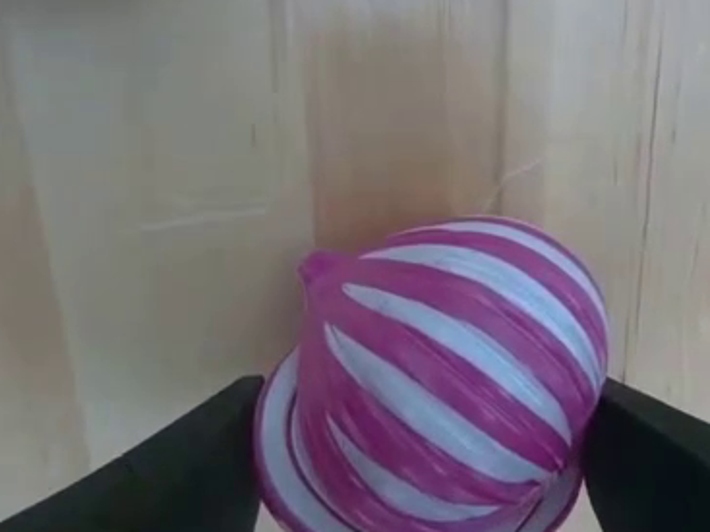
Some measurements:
- Which is closer: the point at (x=641, y=37), the pink-and-white striped toy at (x=432, y=397)? Format: JSON
- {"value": "pink-and-white striped toy at (x=432, y=397)"}
- Tell me the distance from the camera to the point at (x=370, y=281). [centimeters] Format: JSON
- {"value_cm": 8.6}
- Give an estimate of the distance between the point at (x=567, y=49) and the point at (x=370, y=281). [centimeters] Format: JSON
- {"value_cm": 6.1}
- Guess how far the point at (x=623, y=471) is from the lens. [centimeters] Format: JSON
- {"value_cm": 8.6}
- Camera distance of the point at (x=633, y=186), in centimeters? Format: JSON
- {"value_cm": 12.3}
- How far into the scene is the point at (x=399, y=109), counting from the camera, in centimeters? Format: JSON
- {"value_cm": 11.0}
